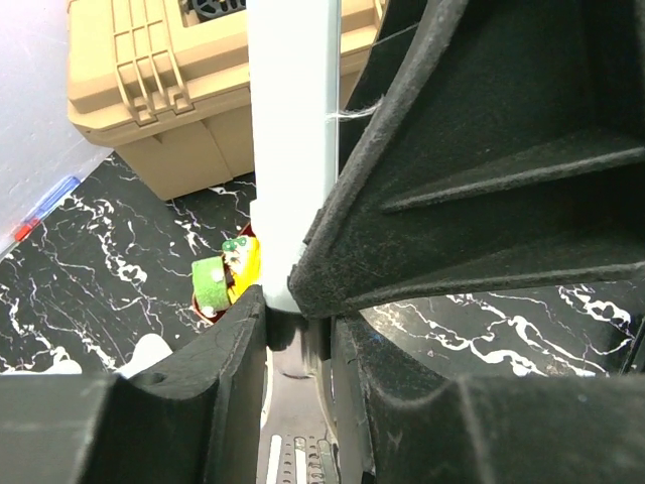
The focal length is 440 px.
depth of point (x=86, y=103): 16.3 inches.
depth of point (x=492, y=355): 18.3 inches.
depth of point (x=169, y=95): 16.7 inches.
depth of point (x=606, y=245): 3.6 inches.
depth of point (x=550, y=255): 3.7 inches.
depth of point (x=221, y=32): 16.3 inches.
